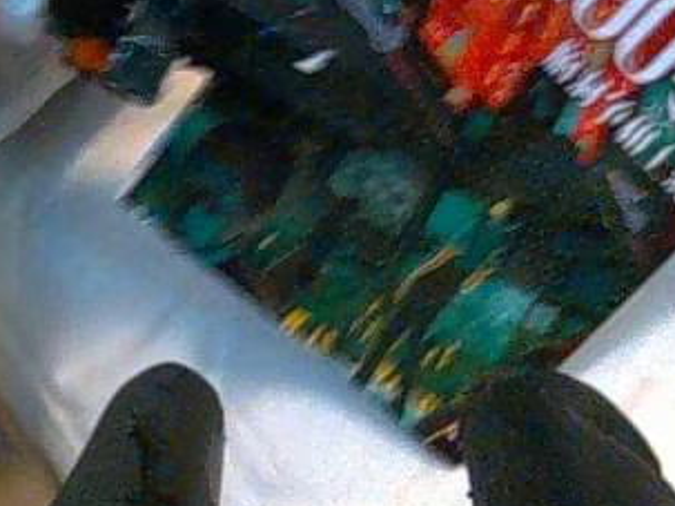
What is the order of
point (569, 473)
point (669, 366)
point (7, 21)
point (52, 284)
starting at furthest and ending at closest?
point (52, 284) > point (669, 366) > point (7, 21) > point (569, 473)

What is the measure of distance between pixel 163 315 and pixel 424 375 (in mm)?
112

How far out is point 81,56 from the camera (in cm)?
24.3

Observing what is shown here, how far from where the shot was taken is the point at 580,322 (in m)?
0.281

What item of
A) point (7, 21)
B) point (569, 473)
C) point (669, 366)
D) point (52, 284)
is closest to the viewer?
point (569, 473)

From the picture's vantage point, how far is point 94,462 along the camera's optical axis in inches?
2.98

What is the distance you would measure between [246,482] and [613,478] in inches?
9.74

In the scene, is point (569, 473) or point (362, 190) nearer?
point (569, 473)

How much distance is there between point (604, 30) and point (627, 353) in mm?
105

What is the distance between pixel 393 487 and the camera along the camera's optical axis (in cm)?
28.9

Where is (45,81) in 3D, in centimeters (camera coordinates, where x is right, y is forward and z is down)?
(-12.0, 37.1, -7.0)

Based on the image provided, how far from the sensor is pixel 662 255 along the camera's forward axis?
279 mm

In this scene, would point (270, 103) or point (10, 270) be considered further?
point (10, 270)

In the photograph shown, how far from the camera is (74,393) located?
0.364 m

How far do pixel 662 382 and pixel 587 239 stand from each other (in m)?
0.058

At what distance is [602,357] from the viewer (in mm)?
301

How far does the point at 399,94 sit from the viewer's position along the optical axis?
25.2 centimetres

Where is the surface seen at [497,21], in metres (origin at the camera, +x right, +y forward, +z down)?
(0.042, 0.253, -0.061)

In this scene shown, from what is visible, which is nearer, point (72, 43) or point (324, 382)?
point (72, 43)

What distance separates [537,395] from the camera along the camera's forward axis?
89 mm

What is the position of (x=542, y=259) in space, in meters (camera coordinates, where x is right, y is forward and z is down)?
(0.060, 0.272, 0.003)

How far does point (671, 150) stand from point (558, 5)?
0.054 m

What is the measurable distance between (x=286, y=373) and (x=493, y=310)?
0.079 metres
